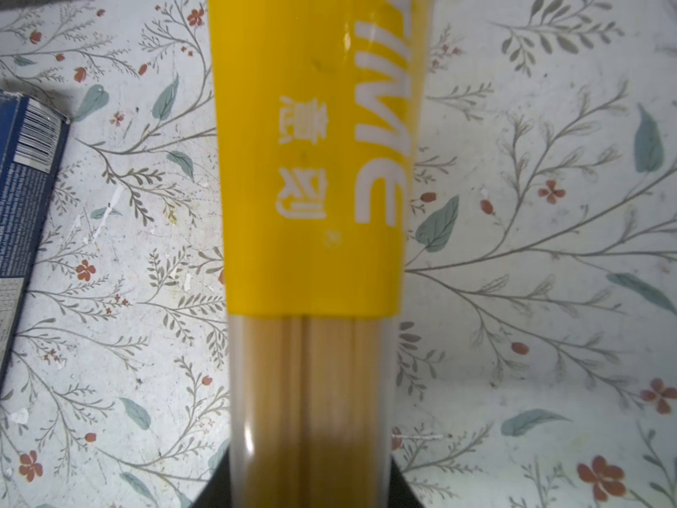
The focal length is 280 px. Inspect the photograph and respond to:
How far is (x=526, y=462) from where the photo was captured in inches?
6.13

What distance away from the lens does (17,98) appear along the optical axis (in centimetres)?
15.4

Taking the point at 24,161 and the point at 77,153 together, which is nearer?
the point at 24,161

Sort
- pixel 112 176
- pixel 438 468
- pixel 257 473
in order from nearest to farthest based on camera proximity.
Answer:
pixel 257 473, pixel 438 468, pixel 112 176

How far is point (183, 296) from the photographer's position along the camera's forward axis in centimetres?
17.2

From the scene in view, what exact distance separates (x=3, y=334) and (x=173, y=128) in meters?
0.171

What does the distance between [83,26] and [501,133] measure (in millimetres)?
301

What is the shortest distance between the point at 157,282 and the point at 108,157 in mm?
93

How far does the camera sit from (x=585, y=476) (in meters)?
0.154

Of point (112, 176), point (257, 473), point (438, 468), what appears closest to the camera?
point (257, 473)

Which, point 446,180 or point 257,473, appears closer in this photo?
point 257,473

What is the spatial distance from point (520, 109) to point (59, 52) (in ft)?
1.056

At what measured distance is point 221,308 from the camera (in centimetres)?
17.0

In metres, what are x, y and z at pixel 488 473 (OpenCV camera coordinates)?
(0.075, 0.104, 0.156)

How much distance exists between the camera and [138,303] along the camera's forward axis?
0.569ft

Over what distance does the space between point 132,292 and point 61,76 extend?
0.547 feet

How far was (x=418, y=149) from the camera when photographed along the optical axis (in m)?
0.171

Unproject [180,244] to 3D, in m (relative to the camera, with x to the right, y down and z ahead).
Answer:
(-0.103, -0.006, 0.175)

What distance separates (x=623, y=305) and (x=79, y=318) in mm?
317

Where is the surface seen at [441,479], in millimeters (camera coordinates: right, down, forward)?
(53, 110, 157)

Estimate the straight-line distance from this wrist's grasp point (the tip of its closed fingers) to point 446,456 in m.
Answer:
0.105

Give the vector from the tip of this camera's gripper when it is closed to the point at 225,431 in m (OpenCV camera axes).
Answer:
(-0.056, 0.050, 0.069)

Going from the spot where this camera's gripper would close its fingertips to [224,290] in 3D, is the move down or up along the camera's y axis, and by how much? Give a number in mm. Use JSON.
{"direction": "up", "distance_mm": 27}

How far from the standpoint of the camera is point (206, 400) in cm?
16.6

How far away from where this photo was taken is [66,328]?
0.175 meters

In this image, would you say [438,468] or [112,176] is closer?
[438,468]

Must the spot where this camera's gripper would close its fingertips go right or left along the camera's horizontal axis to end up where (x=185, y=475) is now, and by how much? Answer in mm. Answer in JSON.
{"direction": "left", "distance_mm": 80}
